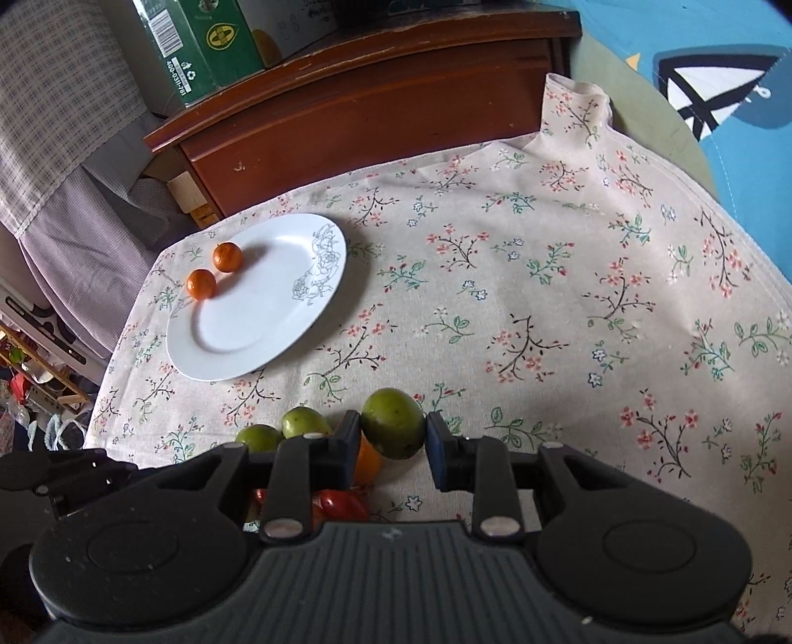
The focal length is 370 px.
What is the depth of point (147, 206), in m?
0.514
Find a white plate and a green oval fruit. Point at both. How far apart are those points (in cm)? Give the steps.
White plate: at (262, 307), depth ≈ 32.5 cm
Green oval fruit: at (391, 419), depth ≈ 13.6 cm
Difference in the image plane ≈ 13.1 cm
Depth difference = 32.5 - 13.6 = 18.9 cm
Total distance = √(difference in the image plane² + depth difference²) = √(13.1² + 18.9²) = 23.0 cm
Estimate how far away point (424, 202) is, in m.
0.341
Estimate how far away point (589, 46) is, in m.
0.231
